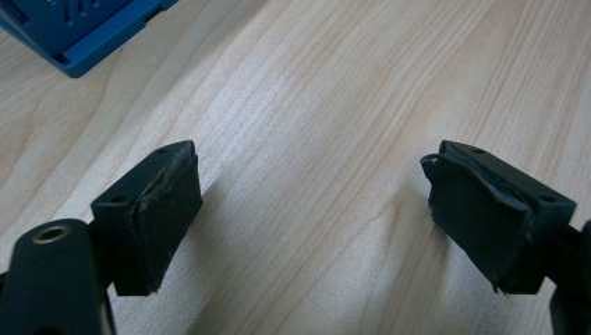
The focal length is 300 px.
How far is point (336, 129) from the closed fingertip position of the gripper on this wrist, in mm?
18

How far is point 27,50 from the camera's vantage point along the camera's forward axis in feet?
0.421

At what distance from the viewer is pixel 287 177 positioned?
10.6 cm

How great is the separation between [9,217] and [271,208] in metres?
0.086

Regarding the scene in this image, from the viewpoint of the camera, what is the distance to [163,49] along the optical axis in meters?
0.129

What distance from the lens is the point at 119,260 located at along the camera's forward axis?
0.205 ft

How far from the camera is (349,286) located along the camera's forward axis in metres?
0.092

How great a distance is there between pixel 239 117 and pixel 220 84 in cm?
1.8

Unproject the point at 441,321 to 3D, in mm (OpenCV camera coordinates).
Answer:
(43, 45, 88)

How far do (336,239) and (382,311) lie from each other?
0.025 m

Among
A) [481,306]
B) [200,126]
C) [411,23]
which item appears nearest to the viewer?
[481,306]

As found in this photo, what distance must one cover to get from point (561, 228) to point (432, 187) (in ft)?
0.100

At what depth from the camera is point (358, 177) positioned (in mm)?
107

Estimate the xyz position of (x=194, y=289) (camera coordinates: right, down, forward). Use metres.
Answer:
(-0.031, 0.037, 0.091)

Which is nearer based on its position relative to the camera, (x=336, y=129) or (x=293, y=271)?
(x=293, y=271)

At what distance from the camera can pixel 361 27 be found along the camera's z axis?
0.447 ft

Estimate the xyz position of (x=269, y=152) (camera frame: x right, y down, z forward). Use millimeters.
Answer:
(-9, -5, 110)

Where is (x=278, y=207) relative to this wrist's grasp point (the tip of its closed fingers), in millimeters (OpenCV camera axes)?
(-16, 11, -10)

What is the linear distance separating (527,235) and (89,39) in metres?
0.161

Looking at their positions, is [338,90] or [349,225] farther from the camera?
[338,90]

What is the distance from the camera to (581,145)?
0.113m

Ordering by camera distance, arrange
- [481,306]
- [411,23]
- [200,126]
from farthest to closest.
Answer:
[411,23], [200,126], [481,306]

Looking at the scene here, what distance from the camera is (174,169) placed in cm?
7.6

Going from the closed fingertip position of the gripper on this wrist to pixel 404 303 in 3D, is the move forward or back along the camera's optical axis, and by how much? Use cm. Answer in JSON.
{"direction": "back", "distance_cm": 2.1}

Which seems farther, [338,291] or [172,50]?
[172,50]

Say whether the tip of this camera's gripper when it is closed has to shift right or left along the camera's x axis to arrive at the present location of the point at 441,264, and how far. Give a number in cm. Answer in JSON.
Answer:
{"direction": "right", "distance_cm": 3.6}
